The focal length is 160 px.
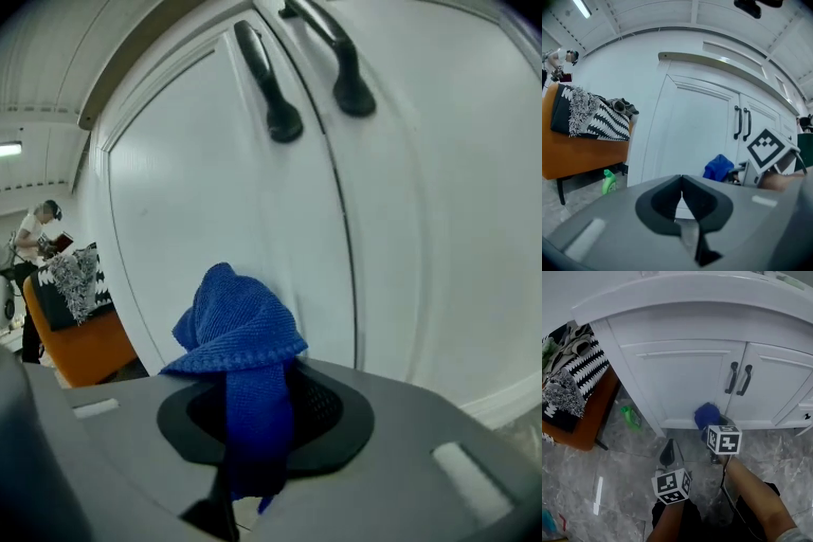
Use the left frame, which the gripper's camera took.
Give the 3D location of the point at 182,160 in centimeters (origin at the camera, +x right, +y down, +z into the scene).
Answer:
(-6.4, -8.1, 9.5)

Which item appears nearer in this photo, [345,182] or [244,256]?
[345,182]

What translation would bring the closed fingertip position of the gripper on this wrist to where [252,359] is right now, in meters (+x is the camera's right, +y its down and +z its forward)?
(0.000, -0.015, -0.039)

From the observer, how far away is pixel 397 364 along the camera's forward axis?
7.5 cm

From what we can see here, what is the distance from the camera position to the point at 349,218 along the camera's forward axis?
6.9 cm

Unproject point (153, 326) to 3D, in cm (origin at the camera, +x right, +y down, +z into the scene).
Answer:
(-14.5, 6.8, 16.5)

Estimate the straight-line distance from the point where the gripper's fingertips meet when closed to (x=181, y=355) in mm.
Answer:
117

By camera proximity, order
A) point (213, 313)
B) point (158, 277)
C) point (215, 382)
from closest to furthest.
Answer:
1. point (215, 382)
2. point (213, 313)
3. point (158, 277)

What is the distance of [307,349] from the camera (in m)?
0.095

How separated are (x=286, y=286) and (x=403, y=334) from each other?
0.237 ft

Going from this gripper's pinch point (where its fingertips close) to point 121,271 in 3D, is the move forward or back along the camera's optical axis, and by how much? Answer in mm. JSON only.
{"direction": "forward", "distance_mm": 57}

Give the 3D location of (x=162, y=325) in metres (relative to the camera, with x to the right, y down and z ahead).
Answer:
(-0.123, 0.062, 0.156)

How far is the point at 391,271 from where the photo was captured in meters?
0.067

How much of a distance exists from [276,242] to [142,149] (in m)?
0.166

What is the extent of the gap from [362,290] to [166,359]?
24.3 centimetres

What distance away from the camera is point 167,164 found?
10.0 centimetres

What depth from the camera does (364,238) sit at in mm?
68

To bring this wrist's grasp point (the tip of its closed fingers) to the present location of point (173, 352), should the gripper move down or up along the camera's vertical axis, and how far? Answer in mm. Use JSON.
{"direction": "down", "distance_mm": 46}

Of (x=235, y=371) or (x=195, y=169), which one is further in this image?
(x=195, y=169)

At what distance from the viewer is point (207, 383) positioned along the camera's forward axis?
0.202 ft

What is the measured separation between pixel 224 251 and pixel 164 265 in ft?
0.233

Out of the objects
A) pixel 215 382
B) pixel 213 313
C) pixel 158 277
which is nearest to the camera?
pixel 215 382

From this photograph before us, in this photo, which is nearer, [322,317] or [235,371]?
[235,371]

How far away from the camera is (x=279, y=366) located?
0.228ft

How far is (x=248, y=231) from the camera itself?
90mm

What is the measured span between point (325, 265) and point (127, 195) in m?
0.204
